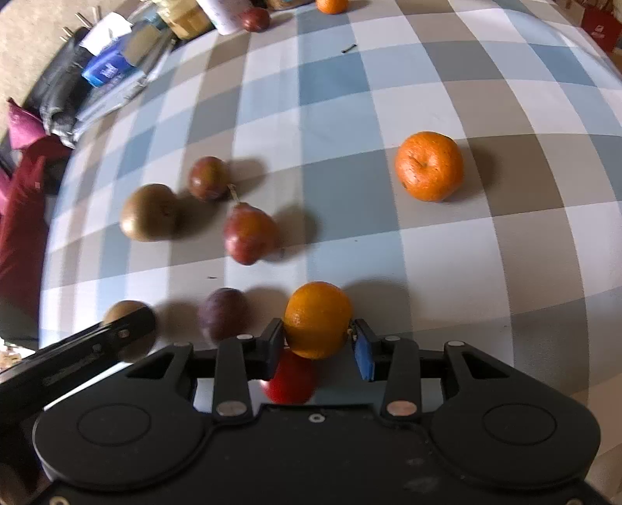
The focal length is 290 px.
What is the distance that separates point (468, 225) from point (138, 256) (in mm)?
286

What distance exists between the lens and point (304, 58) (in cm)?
25.1

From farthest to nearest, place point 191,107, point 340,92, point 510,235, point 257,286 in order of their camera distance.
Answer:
point 191,107 > point 340,92 > point 257,286 > point 510,235

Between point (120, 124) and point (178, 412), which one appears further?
point (120, 124)

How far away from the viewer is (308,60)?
248 mm

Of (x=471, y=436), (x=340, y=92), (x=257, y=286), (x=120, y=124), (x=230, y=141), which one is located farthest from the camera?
(x=120, y=124)

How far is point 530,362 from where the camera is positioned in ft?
0.45

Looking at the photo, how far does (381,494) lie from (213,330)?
15.7 centimetres

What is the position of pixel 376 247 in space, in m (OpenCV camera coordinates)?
(0.037, -0.005, 0.184)

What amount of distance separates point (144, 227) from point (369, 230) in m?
0.17

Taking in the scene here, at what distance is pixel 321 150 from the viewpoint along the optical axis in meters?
0.21

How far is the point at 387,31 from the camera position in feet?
0.76

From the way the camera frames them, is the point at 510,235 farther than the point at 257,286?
No

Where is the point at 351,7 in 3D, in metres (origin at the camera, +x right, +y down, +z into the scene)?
(0.041, -0.308, 0.260)

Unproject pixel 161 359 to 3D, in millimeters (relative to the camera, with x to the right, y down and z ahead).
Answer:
(-48, 32, 76)

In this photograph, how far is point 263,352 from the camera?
3.89 inches

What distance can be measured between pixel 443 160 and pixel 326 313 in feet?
0.35

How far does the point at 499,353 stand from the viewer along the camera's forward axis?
0.14 m

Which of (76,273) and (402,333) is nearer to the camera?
(402,333)

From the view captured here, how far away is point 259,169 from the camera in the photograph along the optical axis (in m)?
0.23

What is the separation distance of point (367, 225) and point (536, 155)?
145 mm

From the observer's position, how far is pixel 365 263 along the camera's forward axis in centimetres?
18.3

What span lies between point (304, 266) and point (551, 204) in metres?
0.18
